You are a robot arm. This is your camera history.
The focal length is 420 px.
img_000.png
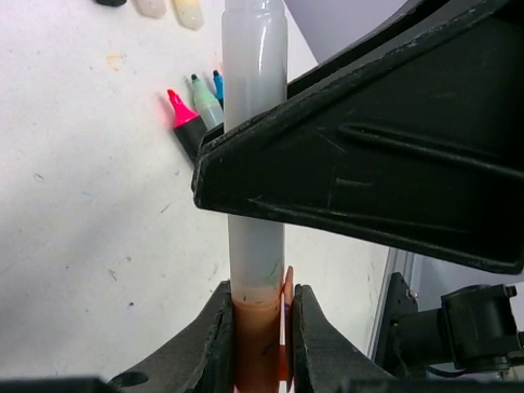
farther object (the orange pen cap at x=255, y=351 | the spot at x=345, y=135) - the orange pen cap at x=255, y=351
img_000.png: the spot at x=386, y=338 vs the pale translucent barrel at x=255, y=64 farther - the spot at x=386, y=338
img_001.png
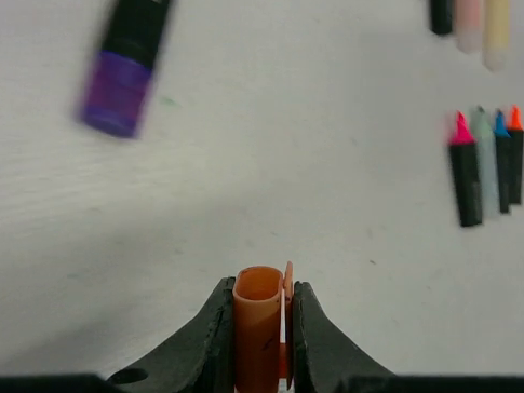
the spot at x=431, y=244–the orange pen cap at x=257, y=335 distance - 0.256 m
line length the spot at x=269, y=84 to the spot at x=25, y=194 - 0.144 m
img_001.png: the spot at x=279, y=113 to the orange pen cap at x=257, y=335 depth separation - 0.146 m
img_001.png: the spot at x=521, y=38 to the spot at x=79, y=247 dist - 0.497 m
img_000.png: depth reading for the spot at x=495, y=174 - 0.093 m
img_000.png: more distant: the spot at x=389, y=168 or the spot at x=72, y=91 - the spot at x=72, y=91
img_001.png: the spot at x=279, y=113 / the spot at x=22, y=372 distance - 0.184 m
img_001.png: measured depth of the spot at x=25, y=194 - 0.184 m
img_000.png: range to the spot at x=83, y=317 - 0.227 m
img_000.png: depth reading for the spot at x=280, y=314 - 0.118 m
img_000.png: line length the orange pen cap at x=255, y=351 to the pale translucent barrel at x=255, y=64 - 0.075 m
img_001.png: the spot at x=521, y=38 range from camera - 0.455 m
